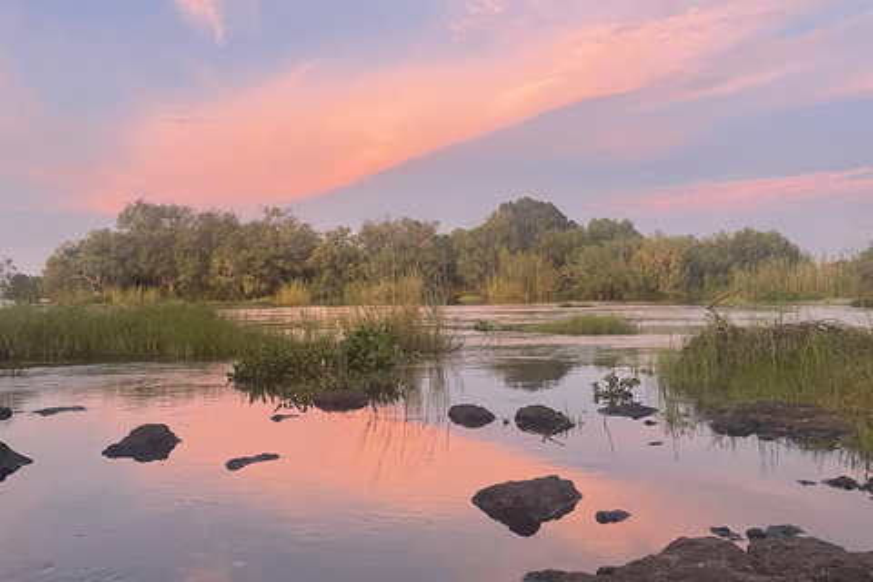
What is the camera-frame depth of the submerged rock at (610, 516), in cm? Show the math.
Edges: (594, 517), (631, 514)
Physical size parallel to the image plane: about 20.7 cm
Apparent size = sqrt((631 - 594)^2 + (517 - 514)^2) = 37 px
Focal length: about 810 px
Distance = focal length * physical size / apparent size = 810 * 20.7 / 37 = 453.2 cm
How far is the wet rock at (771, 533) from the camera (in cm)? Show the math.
Edges: (746, 535), (803, 530)
Physical size parallel to the image plane: about 29.9 cm
Apparent size = sqrt((803 - 746)^2 + (535 - 530)^2) = 57 px
Distance = focal length * physical size / apparent size = 810 * 29.9 / 57 = 424.9 cm
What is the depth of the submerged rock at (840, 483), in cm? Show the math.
Edges: (823, 479), (858, 488)
Physical size parallel to the image plane: about 23.3 cm
Apparent size = sqrt((858 - 823)^2 + (488 - 479)^2) = 36 px
Distance = focal length * physical size / apparent size = 810 * 23.3 / 36 = 524.2 cm
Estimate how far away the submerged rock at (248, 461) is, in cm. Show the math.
Edges: (225, 467), (278, 453)
Physical size parallel to the image plane: about 40.0 cm
Apparent size = sqrt((278 - 225)^2 + (467 - 453)^2) = 55 px
Distance = focal length * physical size / apparent size = 810 * 40.0 / 55 = 589.1 cm
